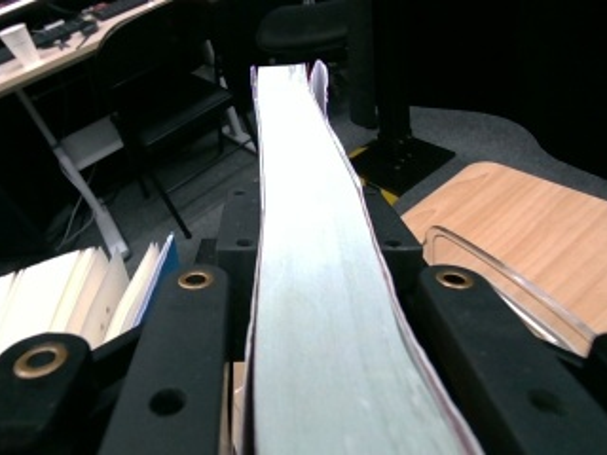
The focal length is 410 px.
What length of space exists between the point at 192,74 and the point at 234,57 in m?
0.21

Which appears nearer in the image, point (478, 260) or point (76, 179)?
point (478, 260)

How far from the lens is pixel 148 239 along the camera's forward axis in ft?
5.28

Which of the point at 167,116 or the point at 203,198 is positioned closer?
the point at 167,116

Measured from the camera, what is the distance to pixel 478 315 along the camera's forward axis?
0.223 ft

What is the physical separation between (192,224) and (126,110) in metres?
0.48

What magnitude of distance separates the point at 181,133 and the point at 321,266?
1423mm

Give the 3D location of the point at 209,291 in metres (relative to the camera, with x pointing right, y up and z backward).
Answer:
(-0.017, -0.011, -0.071)

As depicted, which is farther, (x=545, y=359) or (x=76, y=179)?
(x=76, y=179)

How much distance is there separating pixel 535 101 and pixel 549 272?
3.290ft

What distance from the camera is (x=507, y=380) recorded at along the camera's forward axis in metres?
0.06

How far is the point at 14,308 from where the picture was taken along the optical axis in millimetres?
124

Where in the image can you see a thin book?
(317, 285)

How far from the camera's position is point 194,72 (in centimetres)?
178.1

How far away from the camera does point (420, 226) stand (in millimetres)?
455

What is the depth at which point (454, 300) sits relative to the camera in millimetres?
71

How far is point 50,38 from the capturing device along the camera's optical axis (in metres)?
1.23

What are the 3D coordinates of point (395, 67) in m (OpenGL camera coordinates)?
(0.284, 0.499, -1.300)
